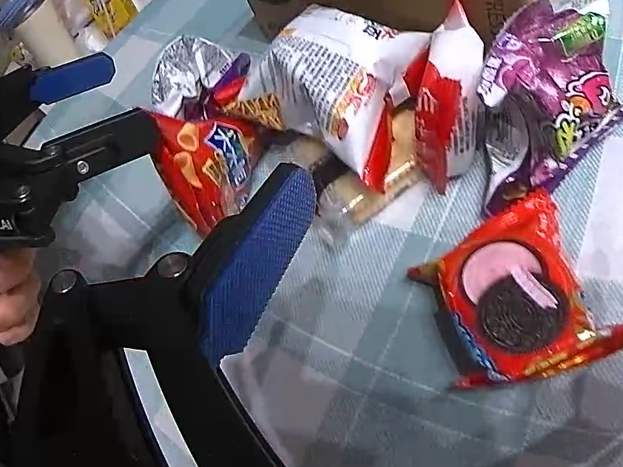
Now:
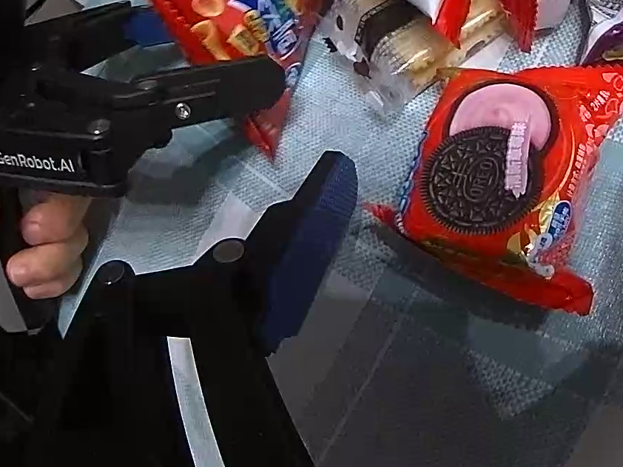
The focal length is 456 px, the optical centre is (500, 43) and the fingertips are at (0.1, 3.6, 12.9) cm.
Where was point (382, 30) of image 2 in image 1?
[326, 179]
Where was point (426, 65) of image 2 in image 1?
[364, 207]
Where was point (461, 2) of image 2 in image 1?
[383, 158]
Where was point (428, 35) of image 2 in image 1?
[359, 185]
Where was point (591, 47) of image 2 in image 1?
[493, 190]
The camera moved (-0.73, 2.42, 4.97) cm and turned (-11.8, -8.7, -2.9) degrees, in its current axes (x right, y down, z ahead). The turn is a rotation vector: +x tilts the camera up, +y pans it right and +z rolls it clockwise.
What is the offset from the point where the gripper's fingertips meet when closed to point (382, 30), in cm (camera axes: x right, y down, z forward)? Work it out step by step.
Same point in image 1: (326, 179)
Lens distortion: too large to triangulate
Estimated depth ≈ 17.3 cm
Right of the camera = (x - centre x) * depth / focal length = (382 - 500) * 17.3 / 456 = -4.5 cm
Down from the camera = (y - centre y) * depth / focal length = (30 - 43) * 17.3 / 456 = -0.5 cm
From the fingertips = (right, down, depth) - fingertips = (-4.5, -0.5, 17.3) - (0.1, 3.6, 12.9) = (-4.6, -4.1, 4.4) cm
Between the fingers? no
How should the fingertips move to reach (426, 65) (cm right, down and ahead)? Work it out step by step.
Same point in image 1: (364, 207)
Lens distortion: too large to triangulate
Estimated depth ≈ 16.8 cm
Right of the camera = (x - centre x) * depth / focal length = (426 - 500) * 16.8 / 456 = -2.7 cm
Down from the camera = (y - centre y) * depth / focal length = (65 - 43) * 16.8 / 456 = 0.8 cm
From the fingertips = (right, down, depth) - fingertips = (-2.7, 0.8, 16.8) - (0.1, 3.6, 12.9) = (-2.8, -2.8, 3.9) cm
Between the fingers? no
